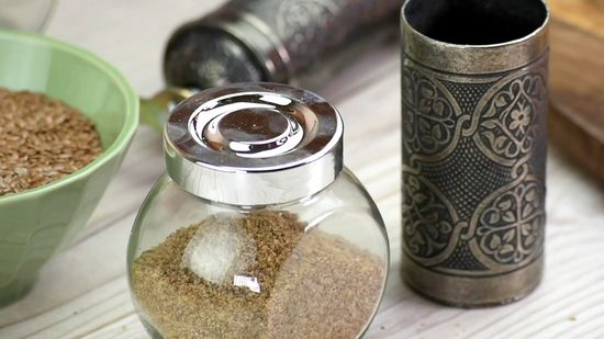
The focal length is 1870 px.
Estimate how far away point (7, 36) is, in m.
0.619
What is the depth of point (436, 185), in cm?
55.4
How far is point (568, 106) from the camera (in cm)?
63.4
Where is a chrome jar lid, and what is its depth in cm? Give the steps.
Pixel: (254, 145)
Edges: (164, 145), (342, 143)
Span in pixels = √((342 − 164)² + (145 − 143)²) = 178 px
Real span ≈ 4.8 cm
Depth = focal length × real span / span in pixels = 1870 × 4.8 / 178 = 50.4 cm
